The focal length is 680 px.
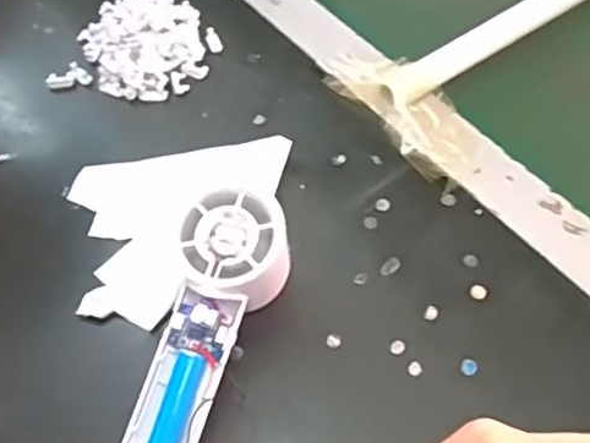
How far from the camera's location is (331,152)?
0.425 meters

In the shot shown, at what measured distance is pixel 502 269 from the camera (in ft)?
1.228

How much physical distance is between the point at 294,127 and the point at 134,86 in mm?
114

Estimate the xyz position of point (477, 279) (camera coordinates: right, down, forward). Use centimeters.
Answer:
(9.9, 3.1, 37.3)

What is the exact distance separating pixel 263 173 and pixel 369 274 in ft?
0.287

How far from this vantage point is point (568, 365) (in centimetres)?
34.4

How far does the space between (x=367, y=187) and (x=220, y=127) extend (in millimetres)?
104

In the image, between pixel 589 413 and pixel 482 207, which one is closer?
pixel 589 413

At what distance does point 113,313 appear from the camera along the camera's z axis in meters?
0.370

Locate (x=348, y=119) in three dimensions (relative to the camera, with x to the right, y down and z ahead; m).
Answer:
(0.034, -0.065, 0.437)

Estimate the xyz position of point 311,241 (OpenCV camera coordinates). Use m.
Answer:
(0.009, 0.011, 0.386)

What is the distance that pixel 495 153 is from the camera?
0.417m

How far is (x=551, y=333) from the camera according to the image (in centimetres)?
35.2

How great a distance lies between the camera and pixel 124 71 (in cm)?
45.7

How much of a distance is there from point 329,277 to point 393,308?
1.51 inches

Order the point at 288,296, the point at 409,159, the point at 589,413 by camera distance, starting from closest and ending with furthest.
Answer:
the point at 589,413 < the point at 288,296 < the point at 409,159

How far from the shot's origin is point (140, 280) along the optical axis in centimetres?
37.9

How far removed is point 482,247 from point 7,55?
0.358 meters

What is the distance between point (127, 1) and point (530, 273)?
0.337m

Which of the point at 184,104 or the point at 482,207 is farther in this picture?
the point at 184,104

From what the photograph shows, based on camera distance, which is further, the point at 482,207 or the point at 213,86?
the point at 213,86

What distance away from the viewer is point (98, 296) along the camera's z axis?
1.222 feet

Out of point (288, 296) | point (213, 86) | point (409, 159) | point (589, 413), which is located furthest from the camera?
point (213, 86)
